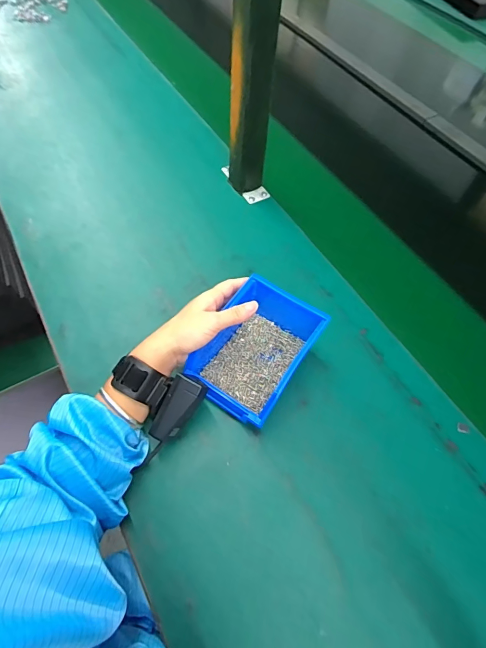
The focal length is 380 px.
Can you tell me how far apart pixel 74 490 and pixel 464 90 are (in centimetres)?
179.9

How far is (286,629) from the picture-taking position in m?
0.34

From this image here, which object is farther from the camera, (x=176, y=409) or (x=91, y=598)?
(x=176, y=409)

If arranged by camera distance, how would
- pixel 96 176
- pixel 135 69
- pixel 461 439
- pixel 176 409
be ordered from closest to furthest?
pixel 176 409
pixel 461 439
pixel 96 176
pixel 135 69

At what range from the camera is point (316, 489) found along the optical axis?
40.2 centimetres

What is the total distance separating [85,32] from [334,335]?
0.94 m

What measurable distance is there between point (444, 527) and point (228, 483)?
22.9 cm

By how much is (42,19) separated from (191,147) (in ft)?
1.94

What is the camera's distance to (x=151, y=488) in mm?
389

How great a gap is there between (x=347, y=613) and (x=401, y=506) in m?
0.12

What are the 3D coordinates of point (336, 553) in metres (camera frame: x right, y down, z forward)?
(0.093, 0.229, 0.375)

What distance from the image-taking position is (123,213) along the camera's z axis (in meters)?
0.58

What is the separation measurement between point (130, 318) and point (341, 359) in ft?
0.91

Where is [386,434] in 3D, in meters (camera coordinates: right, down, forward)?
(0.165, 0.127, 0.433)

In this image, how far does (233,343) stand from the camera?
46.5 centimetres

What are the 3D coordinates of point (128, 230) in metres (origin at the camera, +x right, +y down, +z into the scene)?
(-0.171, -0.139, 0.561)

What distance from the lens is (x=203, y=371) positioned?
44.0cm

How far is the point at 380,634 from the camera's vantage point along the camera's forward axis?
34.5 centimetres

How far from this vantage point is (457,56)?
1341 millimetres

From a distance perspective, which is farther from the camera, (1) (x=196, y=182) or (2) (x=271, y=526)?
(1) (x=196, y=182)

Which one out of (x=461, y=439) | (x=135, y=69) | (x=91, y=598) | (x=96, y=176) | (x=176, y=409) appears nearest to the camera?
(x=91, y=598)

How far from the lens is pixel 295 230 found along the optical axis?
0.58m

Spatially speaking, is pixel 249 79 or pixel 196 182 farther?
pixel 196 182
